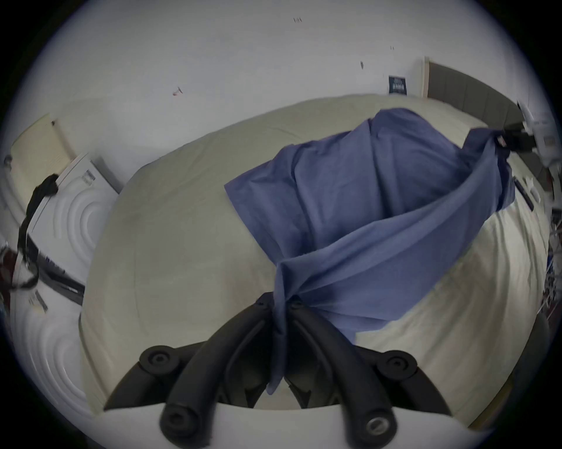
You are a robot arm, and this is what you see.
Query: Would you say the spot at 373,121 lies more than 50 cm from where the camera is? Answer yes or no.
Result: no
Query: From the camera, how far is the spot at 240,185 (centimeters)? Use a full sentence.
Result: The spot at 240,185 has a depth from the camera of 29.0 cm.
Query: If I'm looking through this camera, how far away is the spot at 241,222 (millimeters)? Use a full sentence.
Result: The distance between the lens and the spot at 241,222 is 255 mm.
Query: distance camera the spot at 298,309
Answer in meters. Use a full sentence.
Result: The spot at 298,309 sits 0.084 m from the camera.
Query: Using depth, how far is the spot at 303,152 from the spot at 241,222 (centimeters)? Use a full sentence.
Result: The straight-line distance between the spot at 303,152 and the spot at 241,222 is 16.3 cm.
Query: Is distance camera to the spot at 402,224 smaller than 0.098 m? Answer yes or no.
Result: no
